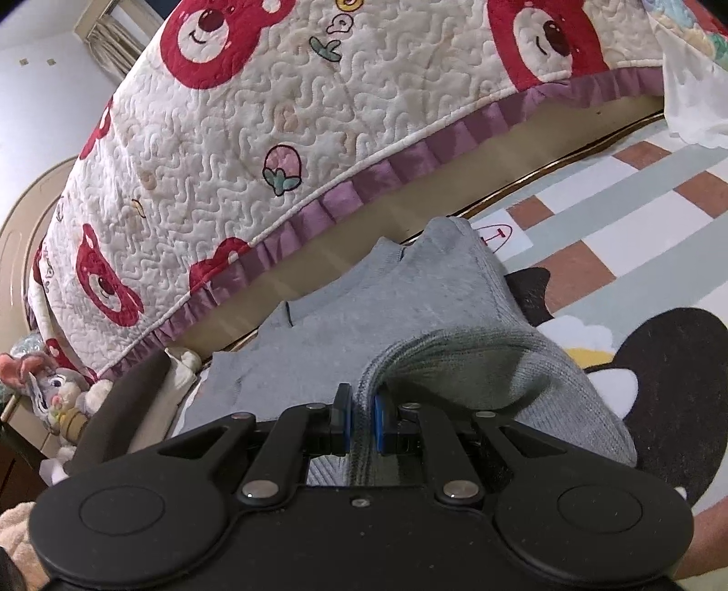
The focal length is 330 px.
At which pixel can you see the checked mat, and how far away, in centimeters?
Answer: (637,200), 24.8 cm
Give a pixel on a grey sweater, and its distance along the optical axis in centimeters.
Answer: (410,291), 34.9 cm
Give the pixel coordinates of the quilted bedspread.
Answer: (282,114)
